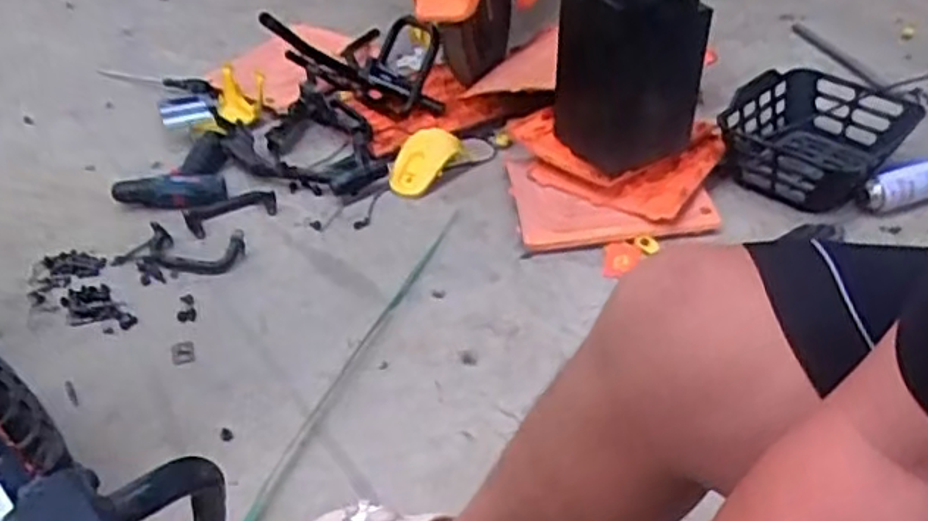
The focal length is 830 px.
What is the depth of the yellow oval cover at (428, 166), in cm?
148.8
